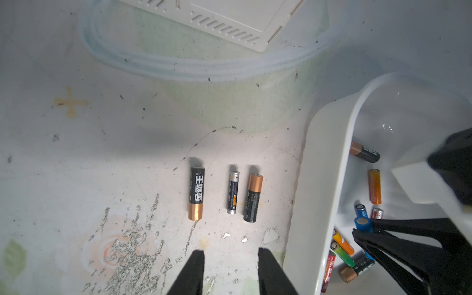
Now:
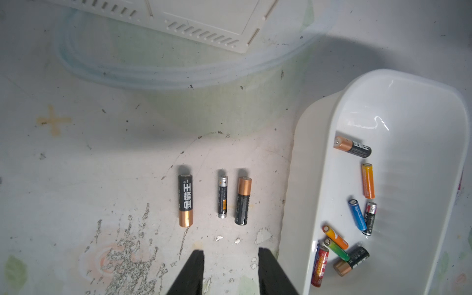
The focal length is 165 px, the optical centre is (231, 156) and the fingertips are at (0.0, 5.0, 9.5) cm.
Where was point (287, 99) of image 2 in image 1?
[300, 100]
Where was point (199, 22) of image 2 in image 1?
[224, 17]
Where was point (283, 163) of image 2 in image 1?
[294, 163]
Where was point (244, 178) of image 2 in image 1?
[256, 174]
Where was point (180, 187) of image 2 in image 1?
[192, 179]
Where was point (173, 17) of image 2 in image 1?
[200, 10]
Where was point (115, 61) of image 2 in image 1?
[137, 49]
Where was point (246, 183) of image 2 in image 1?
[258, 179]
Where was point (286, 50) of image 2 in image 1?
[302, 53]
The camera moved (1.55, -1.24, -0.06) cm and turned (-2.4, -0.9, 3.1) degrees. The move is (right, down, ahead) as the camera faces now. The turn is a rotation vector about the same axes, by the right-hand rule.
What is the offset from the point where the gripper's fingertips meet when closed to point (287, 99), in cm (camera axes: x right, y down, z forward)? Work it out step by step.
Same point in image 1: (300, 100)
Lens distortion: small
Without the rotation = (300, 100) rotated by (2.4, 0.9, -3.1) degrees = (301, 88)
Parallax in x = 301 - 287 = 14 px
Pixels from centre = 301 - 231 = 70 px
Depth = (focal length · move right - pixels from centre · move ahead) / parallax = (165 · 1.55 - 70 · (-0.06)) / 14 = (255.75 - (-4.2)) / 14 = 259.95 / 14 = 18.6 cm
Right of the camera ≈ 6.4 cm
Down from the camera ≈ -6.0 cm
Offset = (right, down, depth) - fingertips = (6.4, -6.0, 18.6) - (0.0, 5.0, 9.5) = (6.4, -11.0, 9.1) cm
Between the fingers? no
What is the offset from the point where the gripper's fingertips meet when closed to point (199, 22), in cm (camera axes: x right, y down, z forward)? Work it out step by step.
Same point in image 1: (224, 17)
Lens distortion: small
Without the rotation = (224, 17) rotated by (2.4, 0.9, -3.1) degrees = (218, 5)
Parallax in x = 218 - 199 = 19 px
Pixels from centre = 218 - 231 = -13 px
Depth = (focal length · move right - pixels from centre · move ahead) / parallax = (165 · 1.55 - (-13) · (-0.06)) / 19 = (255.75 - 0.78) / 19 = 254.97 / 19 = 13.4 cm
Right of the camera ≈ -2.6 cm
Down from the camera ≈ -10.2 cm
Offset = (right, down, depth) - fingertips = (-2.6, -10.2, 13.4) - (0.0, 5.0, 9.5) = (-2.6, -15.2, 3.9) cm
Between the fingers? no
